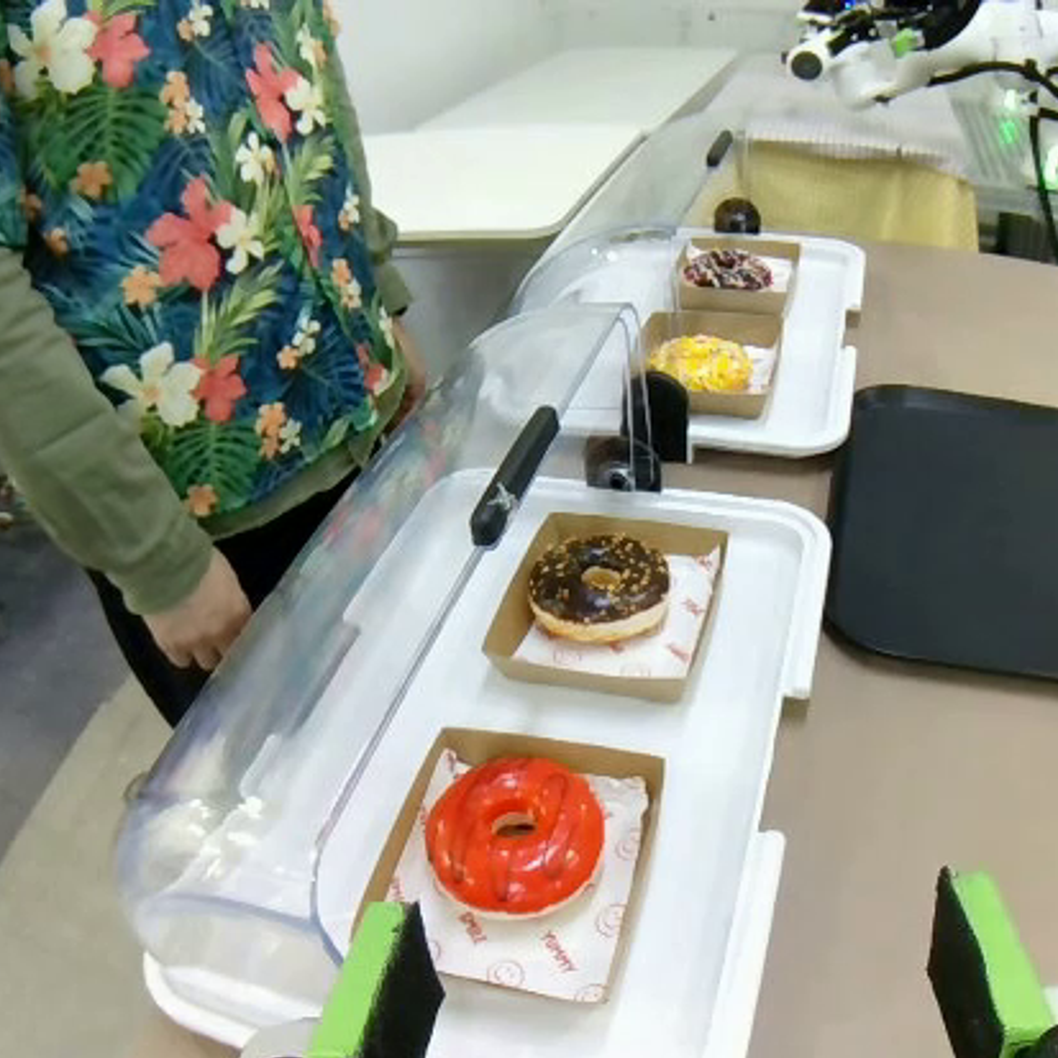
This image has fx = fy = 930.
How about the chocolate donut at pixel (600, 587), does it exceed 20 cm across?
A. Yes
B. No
B.
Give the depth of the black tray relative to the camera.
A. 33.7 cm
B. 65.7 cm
B.
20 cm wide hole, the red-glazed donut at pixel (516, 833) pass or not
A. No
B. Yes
B.
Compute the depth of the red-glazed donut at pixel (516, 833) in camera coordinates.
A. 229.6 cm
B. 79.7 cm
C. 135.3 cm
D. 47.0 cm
D.
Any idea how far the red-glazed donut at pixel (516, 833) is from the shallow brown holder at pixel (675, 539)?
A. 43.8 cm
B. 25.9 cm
B.
